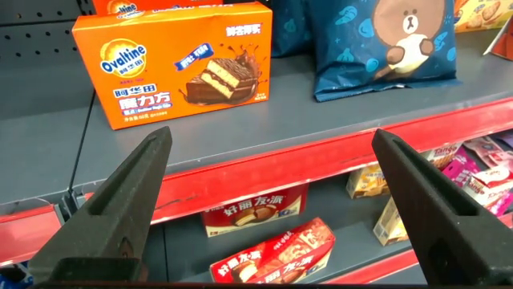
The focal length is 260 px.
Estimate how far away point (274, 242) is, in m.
0.50
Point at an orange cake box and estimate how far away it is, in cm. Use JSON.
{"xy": [177, 61], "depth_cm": 25.4}
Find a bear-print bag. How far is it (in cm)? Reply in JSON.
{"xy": [385, 40], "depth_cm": 29.5}
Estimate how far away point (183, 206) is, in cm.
24.2
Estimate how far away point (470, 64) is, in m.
0.41
